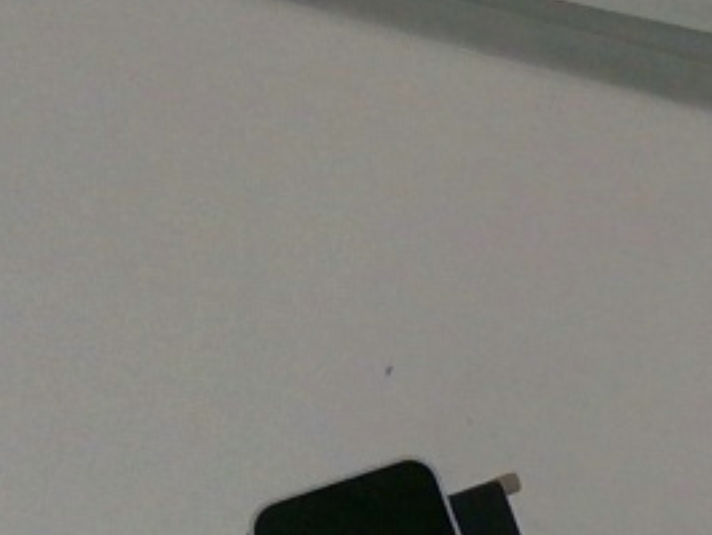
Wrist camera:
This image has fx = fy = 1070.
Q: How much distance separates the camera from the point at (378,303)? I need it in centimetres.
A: The point at (378,303) sits about 83 centimetres away.
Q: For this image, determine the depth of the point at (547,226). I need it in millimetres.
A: Maybe 807 millimetres.
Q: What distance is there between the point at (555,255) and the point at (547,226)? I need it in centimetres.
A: Roughly 2 centimetres in a straight line.
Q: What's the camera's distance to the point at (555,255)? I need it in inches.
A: About 32 inches from the camera.
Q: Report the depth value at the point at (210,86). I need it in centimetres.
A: Estimated at 85 centimetres.
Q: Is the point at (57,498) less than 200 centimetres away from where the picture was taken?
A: Yes.
